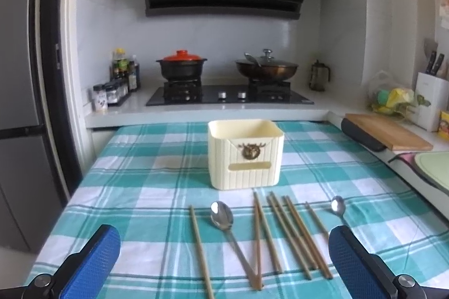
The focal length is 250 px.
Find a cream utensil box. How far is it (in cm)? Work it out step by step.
Position in the image: (246, 150)
Opposite edges: (208, 155), (282, 153)
Size in pixels = √((282 − 208)² + (155 − 153)²) = 74 px
True size ≈ 16.3 cm
Depth = focal length × true size / size in pixels = 250 × 16.3 / 74 = 55.1 cm
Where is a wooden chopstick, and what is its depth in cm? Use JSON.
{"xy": [196, 234], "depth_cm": 42.9}
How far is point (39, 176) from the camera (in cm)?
91.3
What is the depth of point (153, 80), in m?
1.422
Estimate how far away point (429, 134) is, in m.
0.792
